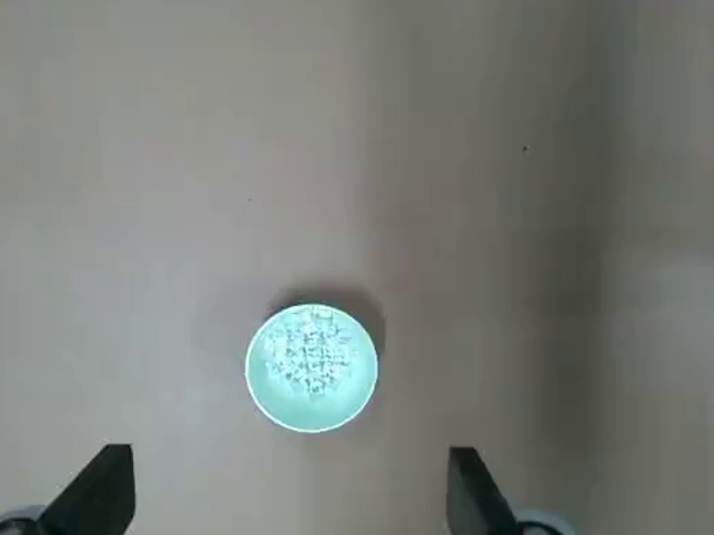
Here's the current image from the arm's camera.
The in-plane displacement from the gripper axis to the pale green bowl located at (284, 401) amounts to 40 mm to the left and 133 mm down.
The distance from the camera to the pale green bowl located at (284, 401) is 581 mm.
